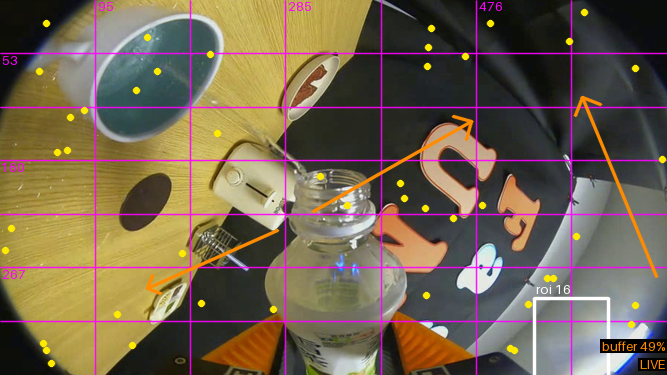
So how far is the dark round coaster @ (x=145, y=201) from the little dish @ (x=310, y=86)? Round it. Roughly 45 cm
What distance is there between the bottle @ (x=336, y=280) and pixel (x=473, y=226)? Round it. Roughly 90 cm
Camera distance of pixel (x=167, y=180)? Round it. Roughly 29 cm
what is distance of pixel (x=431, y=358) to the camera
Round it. Roughly 7 cm
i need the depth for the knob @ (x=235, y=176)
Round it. Roughly 42 cm
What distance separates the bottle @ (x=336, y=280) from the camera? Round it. Roughly 8 cm
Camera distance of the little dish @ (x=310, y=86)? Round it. Roughly 53 cm
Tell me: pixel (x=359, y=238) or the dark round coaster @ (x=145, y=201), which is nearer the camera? Pixel (x=359, y=238)
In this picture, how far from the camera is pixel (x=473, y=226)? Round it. Roughly 81 cm
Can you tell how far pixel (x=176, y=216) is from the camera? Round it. Roughly 38 cm
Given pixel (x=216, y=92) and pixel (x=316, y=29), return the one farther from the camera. Pixel (x=316, y=29)
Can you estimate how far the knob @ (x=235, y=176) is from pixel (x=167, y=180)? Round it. Roughly 14 cm
